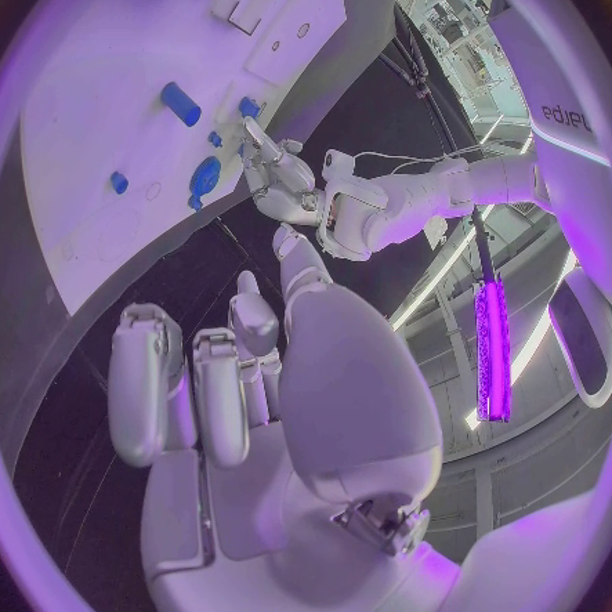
the spot at (290, 134) depth value	462 mm
the spot at (250, 235) depth value	1003 mm
the spot at (234, 176) depth value	364 mm
the spot at (212, 147) depth value	221 mm
the spot at (373, 281) depth value	1096 mm
the spot at (401, 279) depth value	1105 mm
the spot at (401, 279) → the spot at (373, 281) length	199 mm
